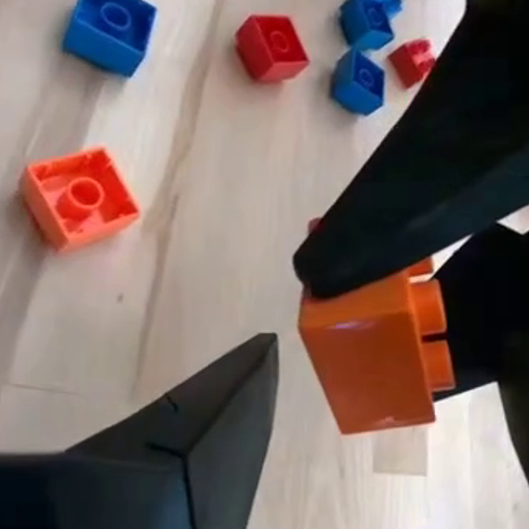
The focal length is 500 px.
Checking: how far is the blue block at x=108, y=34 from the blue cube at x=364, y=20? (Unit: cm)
20.1

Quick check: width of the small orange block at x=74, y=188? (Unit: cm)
3.5

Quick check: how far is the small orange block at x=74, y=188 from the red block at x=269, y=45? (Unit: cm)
15.0

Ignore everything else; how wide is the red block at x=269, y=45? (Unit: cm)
3.7

